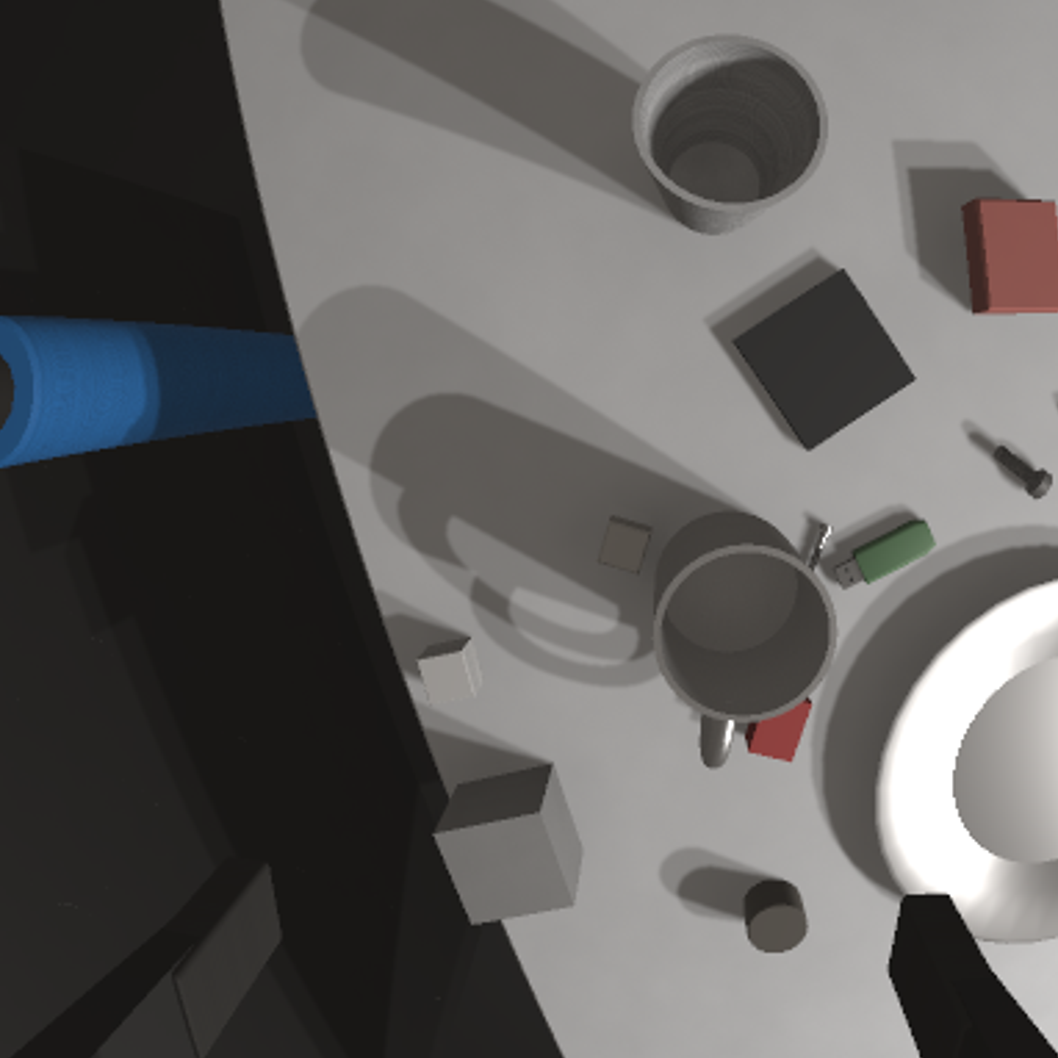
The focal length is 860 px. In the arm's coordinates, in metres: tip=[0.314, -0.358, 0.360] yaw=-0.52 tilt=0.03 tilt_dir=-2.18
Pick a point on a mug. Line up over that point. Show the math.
Mug: at (738, 624)
Where the gripper would land: (632, 565)
Gap right in the image ≈ 0.053 m
Gap up in the image ≈ -0.027 m
Image right, in the arm's axes = (cos(yaw), sin(yaw)) = (cos(-0.52), sin(-0.52)) = (0.868, -0.497)
Image up, in the arm's axes = (-sin(yaw), cos(yaw)) = (0.497, 0.868)
Move = gap right * image right + gap up * image up = 0.053 * (0.868, -0.497) + (-0.027) * (0.497, 0.868) = (0.033, -0.050) m
Target = tip + move = (0.314, -0.358) + (0.033, -0.050) = (0.347, -0.408) m
Distance to move = sqrt(0.033^2 + (-0.050)^2) = 0.060 m
Lined up already (within 0.02 m)? 0.060 >= 0.02, so no
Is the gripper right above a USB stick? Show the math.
USB stick: at (884, 555)
Where the gripper would land: (632, 565)
Gap right in the image ≈ 0.123 m
Gap up in the image ≈ 0.012 m
Image right, in the arm's axes = (cos(yaw), sin(yaw)) = (cos(-0.52), sin(-0.52)) = (0.868, -0.497)
Image up, in the arm's axes = (-sin(yaw), cos(yaw)) = (0.497, 0.868)
Move = gap right * image right + gap up * image up = 0.123 * (0.868, -0.497) + 0.012 * (0.497, 0.868) = (0.113, -0.051) m
Target = tip + move = (0.314, -0.358) + (0.113, -0.051) = (0.427, -0.409) m
Distance to move = sqrt(0.113^2 + (-0.051)^2) = 0.124 m
Lined up (within 0.02 m)? 0.124 >= 0.02, so no
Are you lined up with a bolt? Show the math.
Bolt: at (1026, 472)
Where the gripper would land: (632, 565)
Gap right in the image ≈ 0.193 m
Gap up in the image ≈ 0.057 m
Image right, in the arm's axes = (cos(yaw), sin(yaw)) = (cos(-0.52), sin(-0.52)) = (0.868, -0.497)
Image up, in the arm's axes = (-sin(yaw), cos(yaw)) = (0.497, 0.868)
Move = gap right * image right + gap up * image up = 0.193 * (0.868, -0.497) + 0.057 * (0.497, 0.868) = (0.196, -0.046) m
Target = tip + move = (0.314, -0.358) + (0.196, -0.046) = (0.510, -0.404) m
Distance to move = sqrt(0.196^2 + (-0.046)^2) = 0.201 m
Lined up (within 0.02 m)? 0.201 >= 0.02, so no
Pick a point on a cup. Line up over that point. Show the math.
Cup: at (729, 131)
Where the gripper would land: (632, 565)
Gap right in the image ≈ 0.038 m
Gap up in the image ≈ 0.208 m
Image right, in the arm's axes = (cos(yaw), sin(yaw)) = (cos(-0.52), sin(-0.52)) = (0.868, -0.497)
Image up, in the arm's axes = (-sin(yaw), cos(yaw)) = (0.497, 0.868)
Move = gap right * image right + gap up * image up = 0.038 * (0.868, -0.497) + 0.208 * (0.497, 0.868) = (0.136, 0.162) m
Target = tip + move = (0.314, -0.358) + (0.136, 0.162) = (0.450, -0.196) m
Distance to move = sqrt(0.136^2 + 0.162^2) = 0.212 m
Lined up already (within 0.02 m)? 0.212 >= 0.02, so no
